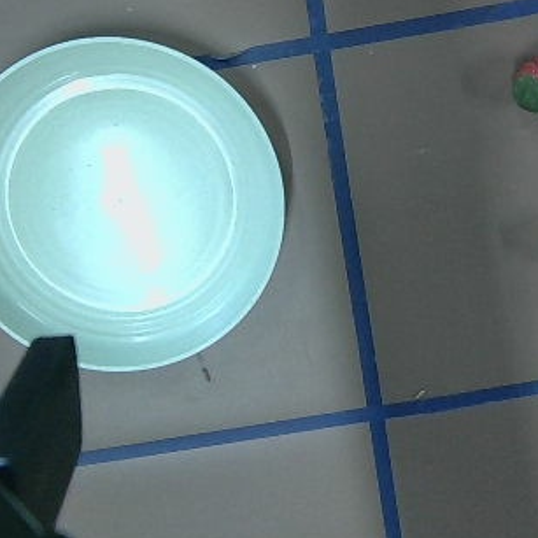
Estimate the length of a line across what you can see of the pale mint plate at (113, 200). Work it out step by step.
Real size ≈ 19.7 cm
Opposite edges: (113, 37), (113, 372)
Size in the image = 372 - 37 = 335 px
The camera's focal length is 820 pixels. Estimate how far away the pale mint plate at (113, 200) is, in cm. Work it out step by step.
Distance from the camera = focal length × real size / size in the image = 820 × 19.7 / 335 = 48.2 cm
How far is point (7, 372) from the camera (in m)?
0.51
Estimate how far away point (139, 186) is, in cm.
48.4
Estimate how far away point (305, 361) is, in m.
0.51
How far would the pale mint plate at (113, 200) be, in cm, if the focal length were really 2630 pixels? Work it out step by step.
Distance from the camera = focal length × real size / size in the image = 2630 × 19.7 / 335 = 154.7 cm
